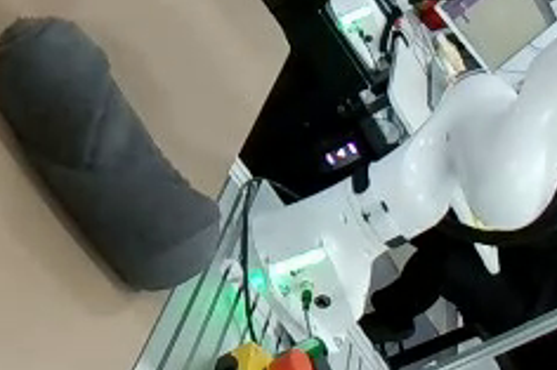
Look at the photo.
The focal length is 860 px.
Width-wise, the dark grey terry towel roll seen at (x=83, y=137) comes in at 0.076 metres.
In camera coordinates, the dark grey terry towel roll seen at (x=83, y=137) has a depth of 0.551 metres.
